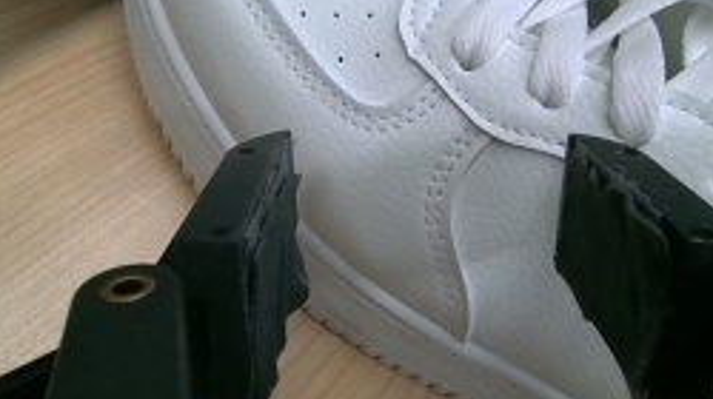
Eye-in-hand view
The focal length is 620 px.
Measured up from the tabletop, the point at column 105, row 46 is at 0.000 metres.
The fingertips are 0.060 metres off the tabletop.
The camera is 0.153 metres above the tabletop.
